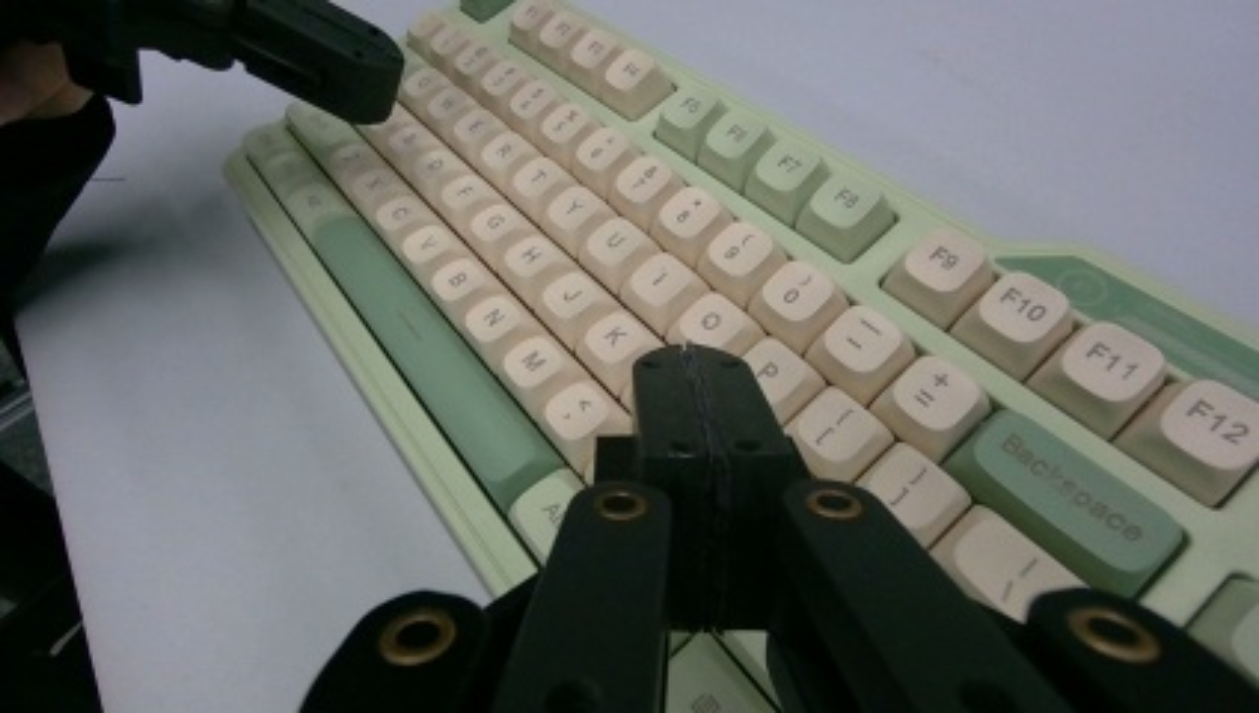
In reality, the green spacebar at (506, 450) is 2 centimeters wide.
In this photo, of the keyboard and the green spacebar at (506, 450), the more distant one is the keyboard.
